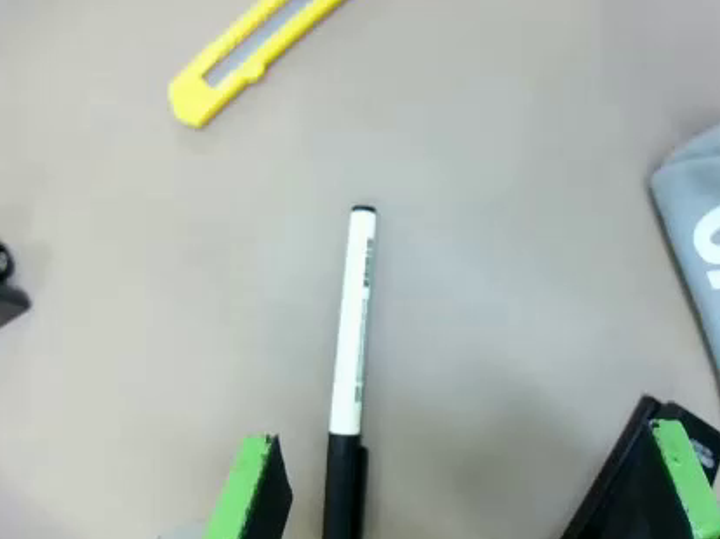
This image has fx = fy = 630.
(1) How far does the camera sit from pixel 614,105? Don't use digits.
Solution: twenty-six centimetres
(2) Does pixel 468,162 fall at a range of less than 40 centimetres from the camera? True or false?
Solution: true
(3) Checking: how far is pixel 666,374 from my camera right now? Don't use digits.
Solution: twenty-five centimetres
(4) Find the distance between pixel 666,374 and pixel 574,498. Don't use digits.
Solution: seven centimetres
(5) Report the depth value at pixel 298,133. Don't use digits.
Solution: twenty-six centimetres
